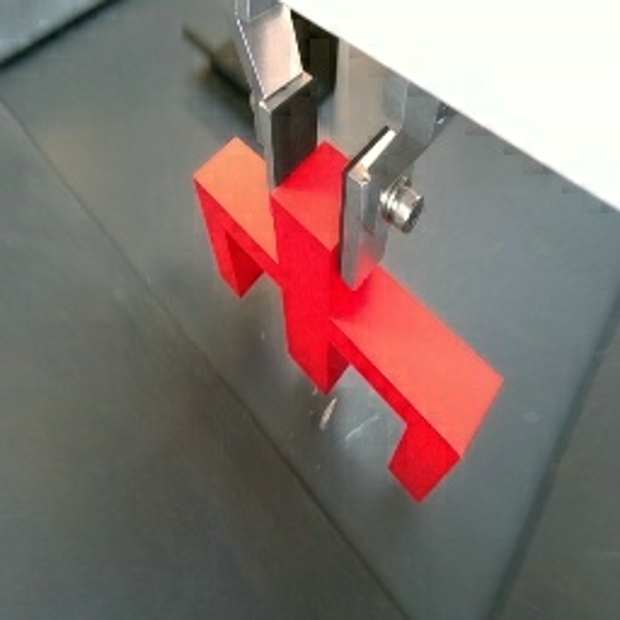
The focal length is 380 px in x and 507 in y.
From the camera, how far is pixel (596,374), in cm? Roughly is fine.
25 cm
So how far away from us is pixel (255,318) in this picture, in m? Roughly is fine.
0.27 m
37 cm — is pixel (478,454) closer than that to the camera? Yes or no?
yes
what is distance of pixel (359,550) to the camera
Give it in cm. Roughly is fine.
21 cm
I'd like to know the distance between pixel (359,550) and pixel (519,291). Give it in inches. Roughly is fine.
7 in
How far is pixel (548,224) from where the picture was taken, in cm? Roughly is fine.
31 cm
